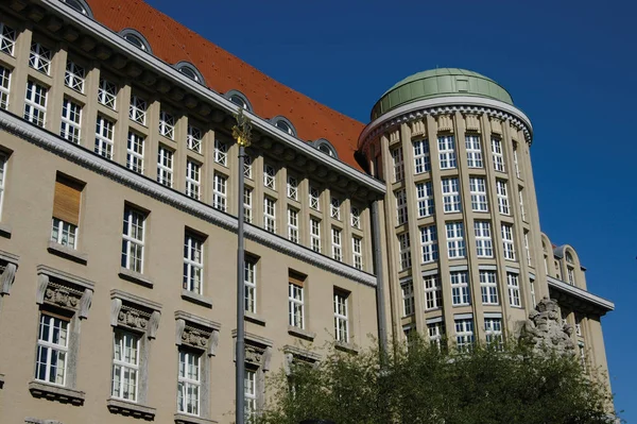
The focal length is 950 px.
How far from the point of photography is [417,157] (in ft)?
144

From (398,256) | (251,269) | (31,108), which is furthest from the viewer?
(398,256)

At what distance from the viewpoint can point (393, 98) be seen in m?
45.4

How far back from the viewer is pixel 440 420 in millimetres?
28016

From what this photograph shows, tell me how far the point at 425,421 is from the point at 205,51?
22242mm

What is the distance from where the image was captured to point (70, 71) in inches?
1266

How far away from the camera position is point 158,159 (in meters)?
34.2

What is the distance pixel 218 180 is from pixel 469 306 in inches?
481

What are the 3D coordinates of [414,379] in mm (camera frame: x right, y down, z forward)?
(2938, 5130, 28953)

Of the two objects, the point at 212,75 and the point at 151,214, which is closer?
the point at 151,214

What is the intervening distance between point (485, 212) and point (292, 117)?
10038 mm

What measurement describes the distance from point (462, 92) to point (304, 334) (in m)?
14.4

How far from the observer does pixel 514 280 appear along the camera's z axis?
41.6m

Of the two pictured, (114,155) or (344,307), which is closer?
(114,155)

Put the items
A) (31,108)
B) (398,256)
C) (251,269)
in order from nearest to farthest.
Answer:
1. (31,108)
2. (251,269)
3. (398,256)

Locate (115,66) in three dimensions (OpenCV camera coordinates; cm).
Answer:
(-715, -512, 3331)

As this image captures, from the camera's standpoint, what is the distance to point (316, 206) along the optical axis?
4094 cm

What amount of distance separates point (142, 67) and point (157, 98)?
4.74 feet

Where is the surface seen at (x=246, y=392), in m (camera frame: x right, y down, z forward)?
(-2.57, 6.48, 34.00)

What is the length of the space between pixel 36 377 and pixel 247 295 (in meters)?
10.4

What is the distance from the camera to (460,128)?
43.2 m

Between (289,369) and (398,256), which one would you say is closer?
(289,369)

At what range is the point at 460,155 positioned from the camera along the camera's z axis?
42812 mm
